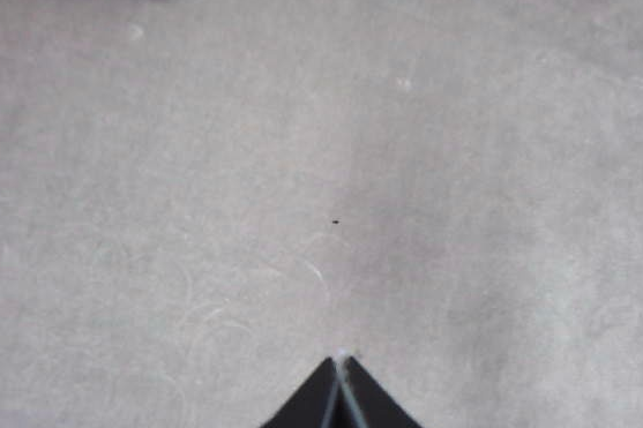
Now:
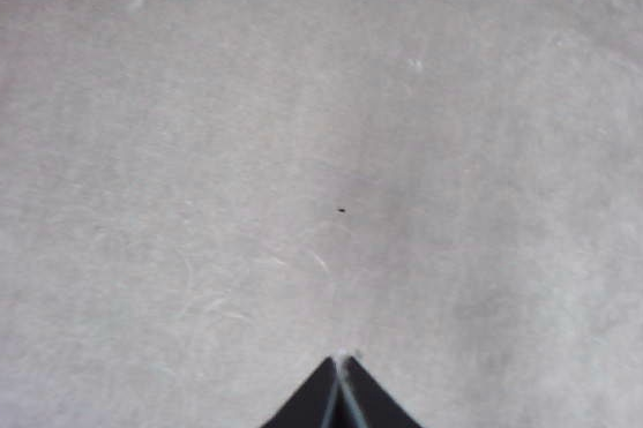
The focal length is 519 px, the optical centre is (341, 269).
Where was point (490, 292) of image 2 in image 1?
[483, 299]
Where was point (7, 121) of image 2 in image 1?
[15, 144]
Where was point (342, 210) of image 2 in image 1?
[336, 222]
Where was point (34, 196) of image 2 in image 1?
[40, 214]
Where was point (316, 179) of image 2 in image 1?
[310, 193]
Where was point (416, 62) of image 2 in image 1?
[404, 82]
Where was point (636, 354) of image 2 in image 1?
[632, 358]
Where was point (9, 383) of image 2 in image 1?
[16, 392]
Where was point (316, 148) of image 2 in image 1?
[310, 163]
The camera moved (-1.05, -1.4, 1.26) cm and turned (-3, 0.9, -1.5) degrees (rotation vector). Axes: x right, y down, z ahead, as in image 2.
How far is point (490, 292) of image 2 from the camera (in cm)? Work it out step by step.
In image 1: (483, 299)
Lens distortion: small
Without the rotation = (483, 299) rotated by (3, -0.9, 1.5) degrees = (474, 275)
Shift in y = 275 - 292 = -17 px
Pixels from centre = 275 - 269 = 6 px
Depth = (focal length * move down - pixels from centre * move ahead) / shift = (519 * (-1.4) - 6 * 1.26) / (-17) = (-726.6 - 7.56) / (-17) = -734.16 / (-17) = 43.2 cm
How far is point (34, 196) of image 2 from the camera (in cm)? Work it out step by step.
In image 1: (40, 214)
Lens distortion: small
Without the rotation = (40, 214) rotated by (3, -0.9, 1.5) degrees = (29, 178)
Shift in y = 178 - 196 = -18 px
Pixels from centre = 178 - 269 = -91 px
Depth = (focal length * move down - pixels from centre * move ahead) / shift = (519 * (-1.4) - (-91) * 1.26) / (-18) = (-726.6 - (-114.66)) / (-18) = -611.94 / (-18) = 34.0 cm
